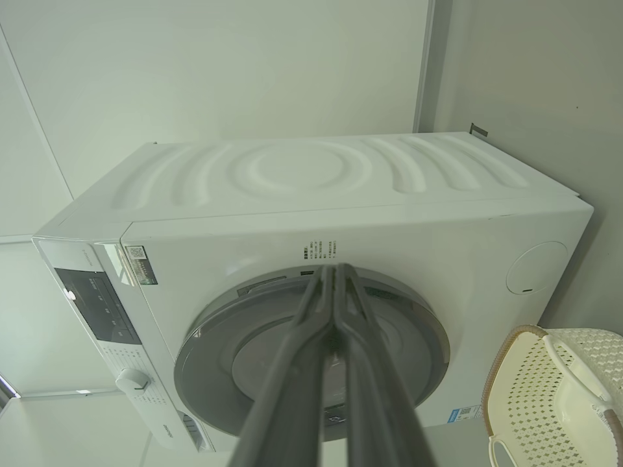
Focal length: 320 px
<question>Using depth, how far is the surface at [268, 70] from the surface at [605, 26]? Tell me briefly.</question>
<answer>Measured point to point, the surface at [268, 70] and the surface at [605, 26] are 65.6 cm apart.</answer>
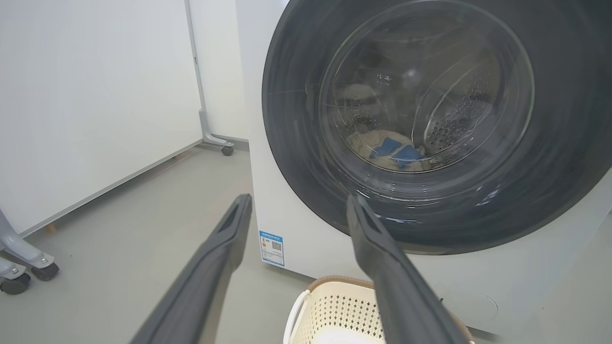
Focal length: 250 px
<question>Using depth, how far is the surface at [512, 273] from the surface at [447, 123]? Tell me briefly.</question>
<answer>Measured point to point, the surface at [512, 273] and the surface at [447, 123] are 28.9 cm apart.</answer>
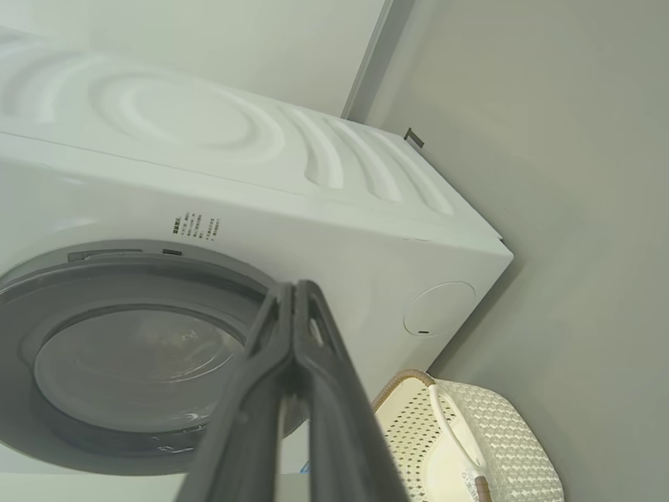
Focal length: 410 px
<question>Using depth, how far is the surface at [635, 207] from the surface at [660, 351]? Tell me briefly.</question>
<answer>Measured point to point, the surface at [635, 207] and the surface at [660, 351] are 13.8 cm apart.</answer>
